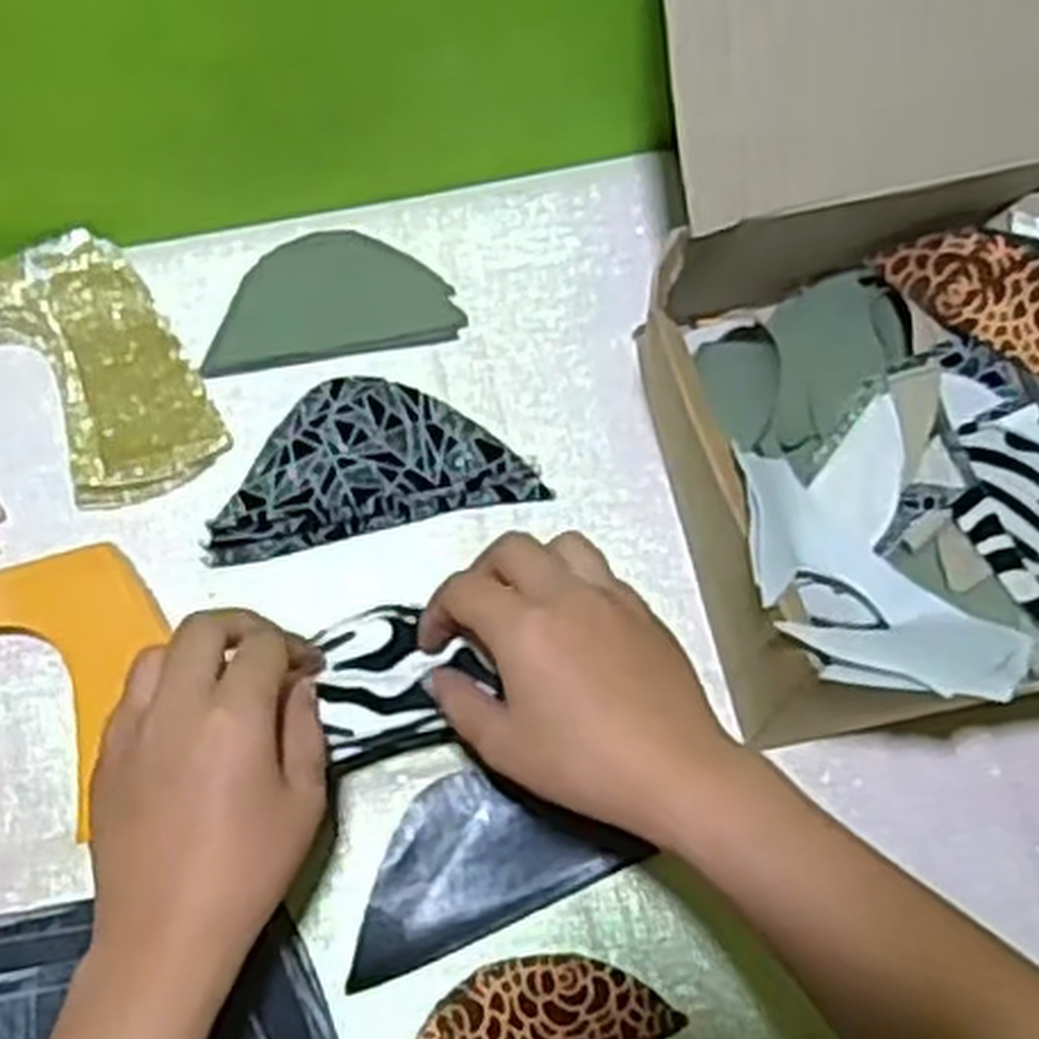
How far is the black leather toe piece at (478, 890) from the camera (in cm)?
53.6
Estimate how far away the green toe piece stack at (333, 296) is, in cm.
61.5
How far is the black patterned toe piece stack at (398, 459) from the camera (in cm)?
59.4
